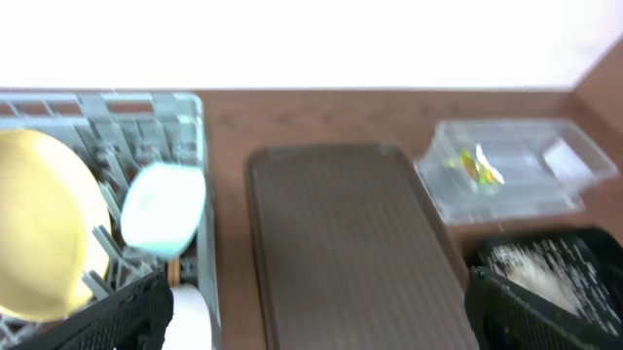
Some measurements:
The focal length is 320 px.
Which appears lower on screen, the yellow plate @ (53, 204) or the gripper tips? the gripper tips
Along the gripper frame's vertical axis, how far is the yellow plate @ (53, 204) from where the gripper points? down 10.6 centimetres
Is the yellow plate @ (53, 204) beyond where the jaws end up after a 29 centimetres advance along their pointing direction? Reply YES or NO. NO
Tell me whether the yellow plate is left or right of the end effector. left
